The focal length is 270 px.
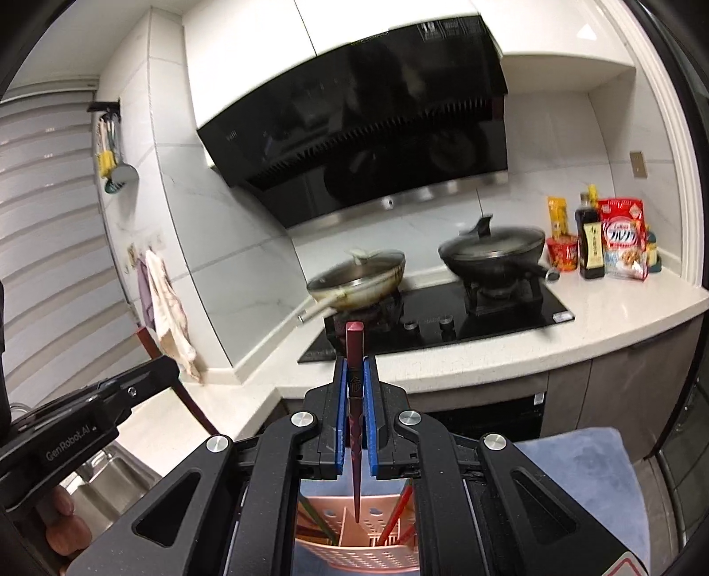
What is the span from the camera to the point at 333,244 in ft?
3.735

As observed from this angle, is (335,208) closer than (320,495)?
No

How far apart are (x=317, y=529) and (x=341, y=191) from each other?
37.55 inches

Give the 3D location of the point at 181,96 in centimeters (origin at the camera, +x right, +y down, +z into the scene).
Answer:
(-60.1, -69.2, 60.4)

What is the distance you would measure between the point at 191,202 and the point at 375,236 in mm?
697

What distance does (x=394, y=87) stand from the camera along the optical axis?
21.18 inches

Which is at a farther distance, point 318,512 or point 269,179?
point 269,179

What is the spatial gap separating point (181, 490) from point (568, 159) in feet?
4.124

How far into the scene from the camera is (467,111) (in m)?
0.618

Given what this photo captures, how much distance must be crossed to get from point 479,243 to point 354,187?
0.482 metres

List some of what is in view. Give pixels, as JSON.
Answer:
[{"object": "blue-grey mat", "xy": [584, 478]}]

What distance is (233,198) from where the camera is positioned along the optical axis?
0.852 meters

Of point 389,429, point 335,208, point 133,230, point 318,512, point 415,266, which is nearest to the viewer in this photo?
point 389,429

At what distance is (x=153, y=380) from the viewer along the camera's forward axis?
0.117m

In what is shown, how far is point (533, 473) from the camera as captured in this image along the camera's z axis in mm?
48

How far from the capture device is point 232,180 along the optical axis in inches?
30.92

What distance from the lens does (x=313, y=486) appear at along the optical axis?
0.414m

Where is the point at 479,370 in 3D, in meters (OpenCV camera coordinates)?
(0.254, 0.150, 0.515)
